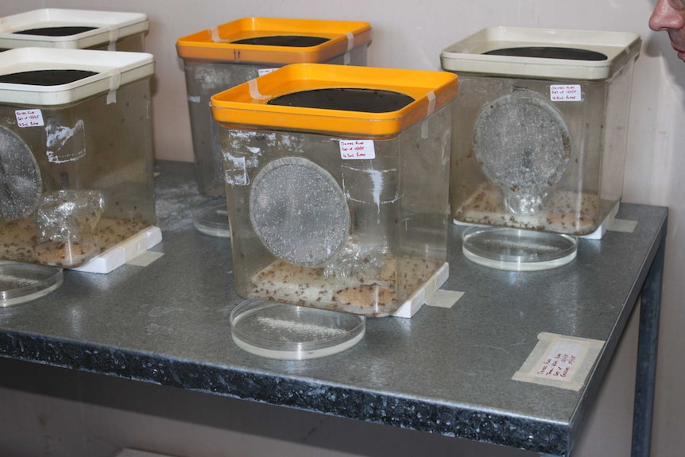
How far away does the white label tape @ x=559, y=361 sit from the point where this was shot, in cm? 135.3 cm, roughly.
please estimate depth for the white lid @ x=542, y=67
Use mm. About 1532 mm from the camera.
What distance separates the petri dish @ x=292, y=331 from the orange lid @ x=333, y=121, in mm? Somewhere around 248 mm.
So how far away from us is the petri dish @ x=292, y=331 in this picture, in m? The camera is 1.428 m from the petri dish @ x=292, y=331.
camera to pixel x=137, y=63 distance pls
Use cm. The depth is 158.8 cm.
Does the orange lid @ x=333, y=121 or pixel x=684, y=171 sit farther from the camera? The farther one is pixel x=684, y=171.
